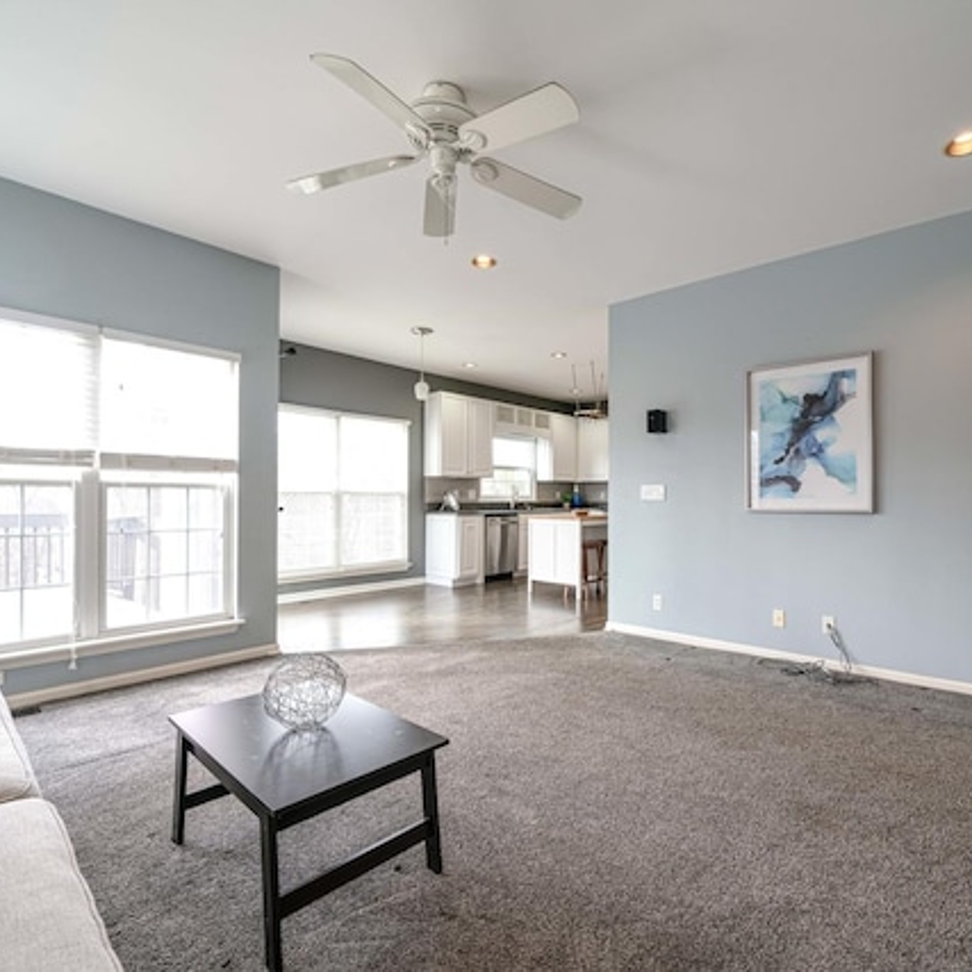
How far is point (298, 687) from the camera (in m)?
1.68
